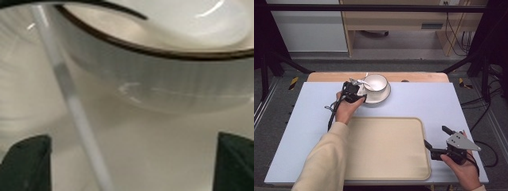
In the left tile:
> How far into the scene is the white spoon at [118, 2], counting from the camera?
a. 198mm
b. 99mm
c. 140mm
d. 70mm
c. 140mm
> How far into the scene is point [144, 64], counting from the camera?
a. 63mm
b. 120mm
b. 120mm
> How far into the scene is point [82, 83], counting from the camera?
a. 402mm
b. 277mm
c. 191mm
c. 191mm
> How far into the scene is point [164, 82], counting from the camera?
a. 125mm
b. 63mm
a. 125mm
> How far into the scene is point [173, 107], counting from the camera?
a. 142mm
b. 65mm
a. 142mm
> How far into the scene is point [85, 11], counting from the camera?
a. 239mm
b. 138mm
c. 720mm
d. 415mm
b. 138mm
